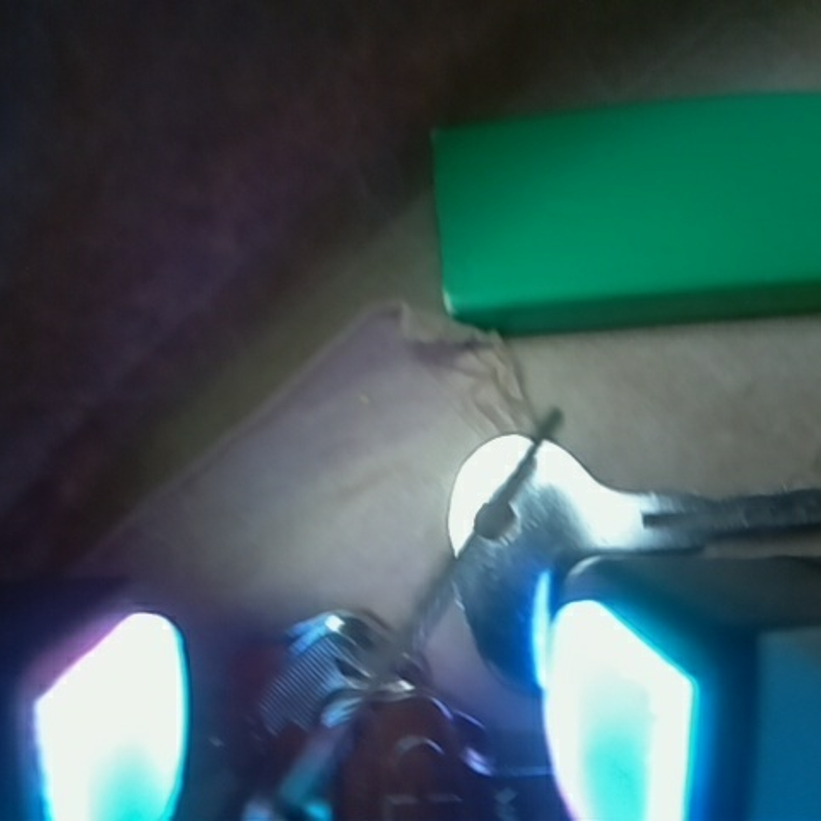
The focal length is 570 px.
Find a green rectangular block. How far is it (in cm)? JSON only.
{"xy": [659, 206], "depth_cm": 7.3}
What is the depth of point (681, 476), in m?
0.076
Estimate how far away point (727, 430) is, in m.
0.076
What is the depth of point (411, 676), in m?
0.076
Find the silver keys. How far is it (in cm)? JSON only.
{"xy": [573, 513], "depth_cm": 7.6}
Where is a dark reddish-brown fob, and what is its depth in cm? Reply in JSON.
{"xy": [394, 761], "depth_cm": 7.2}
